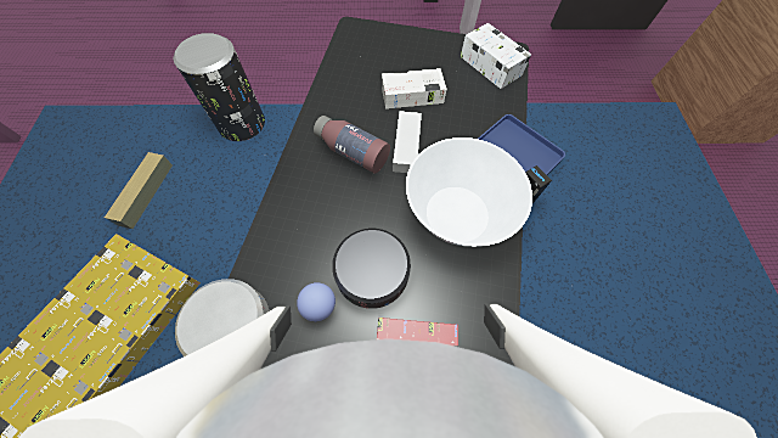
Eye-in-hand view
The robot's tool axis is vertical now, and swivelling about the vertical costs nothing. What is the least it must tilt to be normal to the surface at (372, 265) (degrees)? 0°
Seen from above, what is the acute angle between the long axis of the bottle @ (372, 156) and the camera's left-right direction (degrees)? 33°
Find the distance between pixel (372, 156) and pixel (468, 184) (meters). 0.129 metres
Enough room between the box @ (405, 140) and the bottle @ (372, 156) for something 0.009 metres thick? No
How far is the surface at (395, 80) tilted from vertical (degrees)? 90°
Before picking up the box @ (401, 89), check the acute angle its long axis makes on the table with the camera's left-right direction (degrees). 8°
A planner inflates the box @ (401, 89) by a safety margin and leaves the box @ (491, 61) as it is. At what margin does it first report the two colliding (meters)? 0.070 metres
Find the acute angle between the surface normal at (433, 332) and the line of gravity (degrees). 0°
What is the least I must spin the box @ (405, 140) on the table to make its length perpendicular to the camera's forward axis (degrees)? 84°
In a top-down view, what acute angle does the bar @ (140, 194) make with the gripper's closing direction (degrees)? 76°
